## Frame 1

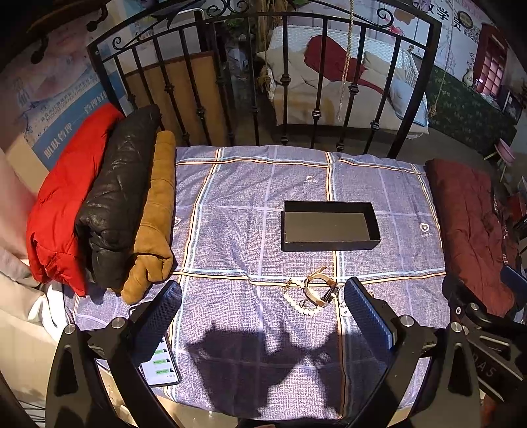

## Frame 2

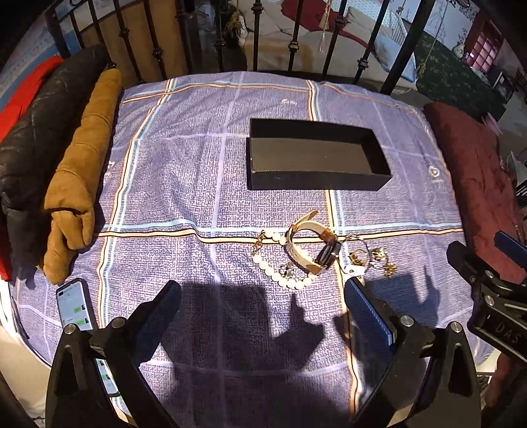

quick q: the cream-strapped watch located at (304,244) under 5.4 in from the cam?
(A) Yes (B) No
(B) No
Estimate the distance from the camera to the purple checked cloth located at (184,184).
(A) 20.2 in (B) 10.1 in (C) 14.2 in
(B) 10.1 in
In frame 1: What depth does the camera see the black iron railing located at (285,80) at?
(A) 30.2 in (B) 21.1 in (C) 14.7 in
(B) 21.1 in
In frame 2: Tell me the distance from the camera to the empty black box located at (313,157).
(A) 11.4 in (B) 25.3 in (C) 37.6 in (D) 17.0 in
(A) 11.4 in
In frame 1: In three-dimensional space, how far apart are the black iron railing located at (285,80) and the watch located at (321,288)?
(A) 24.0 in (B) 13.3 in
(A) 24.0 in
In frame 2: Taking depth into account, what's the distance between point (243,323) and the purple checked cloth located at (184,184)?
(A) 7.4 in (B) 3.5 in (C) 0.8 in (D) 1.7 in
(A) 7.4 in
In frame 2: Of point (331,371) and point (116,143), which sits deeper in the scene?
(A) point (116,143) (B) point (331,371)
(A) point (116,143)
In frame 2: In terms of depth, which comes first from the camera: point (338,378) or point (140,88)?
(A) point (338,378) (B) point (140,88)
(A) point (338,378)
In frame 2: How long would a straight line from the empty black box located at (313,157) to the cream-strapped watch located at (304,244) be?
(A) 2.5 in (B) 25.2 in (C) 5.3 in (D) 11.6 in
(C) 5.3 in
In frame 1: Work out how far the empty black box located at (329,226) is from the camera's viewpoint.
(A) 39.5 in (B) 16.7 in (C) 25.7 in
(B) 16.7 in
